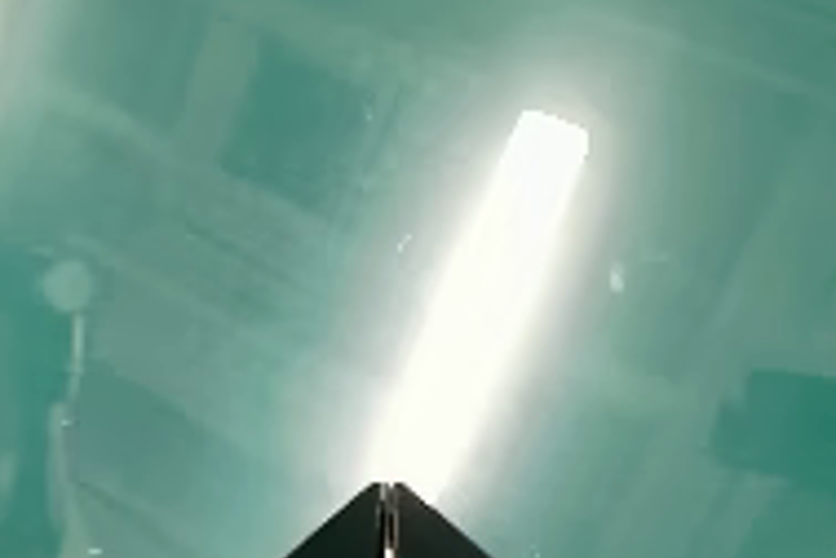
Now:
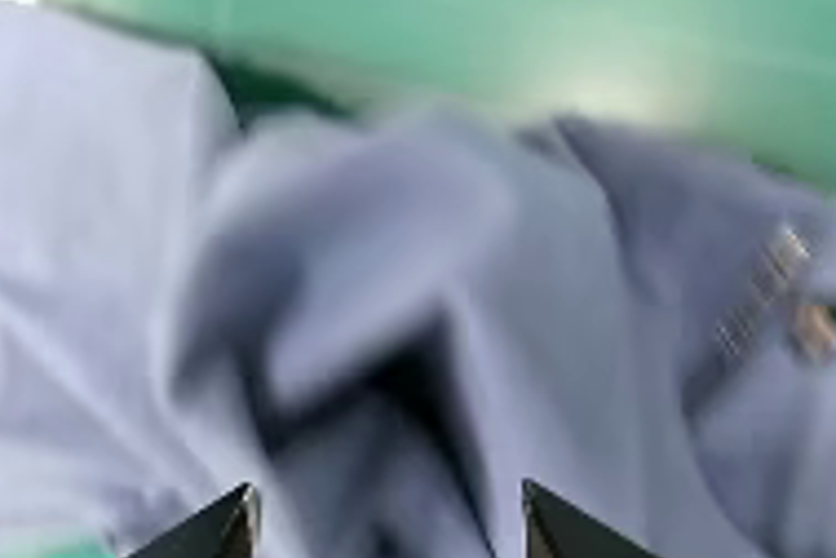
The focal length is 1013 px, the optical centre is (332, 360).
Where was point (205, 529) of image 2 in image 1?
on the gripper
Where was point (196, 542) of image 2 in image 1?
on the gripper
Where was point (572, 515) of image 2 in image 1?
on the gripper
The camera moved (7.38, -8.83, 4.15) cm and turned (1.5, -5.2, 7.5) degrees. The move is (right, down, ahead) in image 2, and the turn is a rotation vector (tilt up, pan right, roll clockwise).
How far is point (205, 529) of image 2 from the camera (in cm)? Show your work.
Same point in image 1: it moves with the camera, so can't triangulate
Estimated depth ≈ 14.7 cm
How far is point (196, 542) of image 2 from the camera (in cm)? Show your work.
Same point in image 1: it moves with the camera, so can't triangulate
Estimated depth ≈ 14.1 cm
